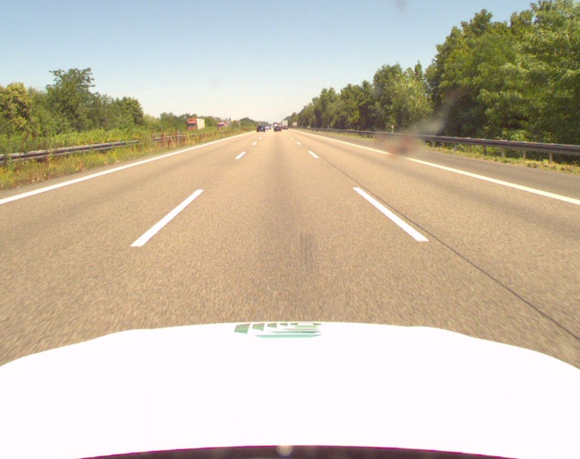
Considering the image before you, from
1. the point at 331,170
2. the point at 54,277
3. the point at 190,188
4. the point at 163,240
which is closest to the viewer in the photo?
the point at 54,277

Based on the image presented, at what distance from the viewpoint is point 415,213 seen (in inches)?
367

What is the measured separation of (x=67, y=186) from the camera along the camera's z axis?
14.1 m

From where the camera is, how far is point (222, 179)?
15544 mm

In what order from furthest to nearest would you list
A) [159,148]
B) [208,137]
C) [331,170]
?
[208,137] > [159,148] > [331,170]

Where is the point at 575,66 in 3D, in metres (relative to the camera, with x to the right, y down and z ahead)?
(11.27, -6.33, 20.84)

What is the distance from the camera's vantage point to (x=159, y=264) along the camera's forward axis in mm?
6151

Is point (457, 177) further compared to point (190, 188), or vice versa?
point (457, 177)

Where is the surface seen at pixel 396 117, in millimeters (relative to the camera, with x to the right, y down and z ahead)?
(9718, -10199, 48645)

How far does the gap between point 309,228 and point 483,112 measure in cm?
2845

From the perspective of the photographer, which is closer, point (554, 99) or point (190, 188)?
point (190, 188)

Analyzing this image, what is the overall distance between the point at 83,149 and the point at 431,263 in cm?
1967

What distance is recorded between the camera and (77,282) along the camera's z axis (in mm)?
5511

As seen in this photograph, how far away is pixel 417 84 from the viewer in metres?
53.2

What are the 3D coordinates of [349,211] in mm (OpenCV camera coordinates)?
(1055, -372, 9892)

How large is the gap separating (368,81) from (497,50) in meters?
44.2

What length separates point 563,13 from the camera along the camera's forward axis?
21291mm

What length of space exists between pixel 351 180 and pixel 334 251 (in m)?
8.61

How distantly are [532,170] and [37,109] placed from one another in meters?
75.3

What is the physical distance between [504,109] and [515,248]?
2702 cm

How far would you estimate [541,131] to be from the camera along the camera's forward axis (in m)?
24.1

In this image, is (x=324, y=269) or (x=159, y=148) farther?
(x=159, y=148)

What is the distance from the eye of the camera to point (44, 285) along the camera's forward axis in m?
5.44
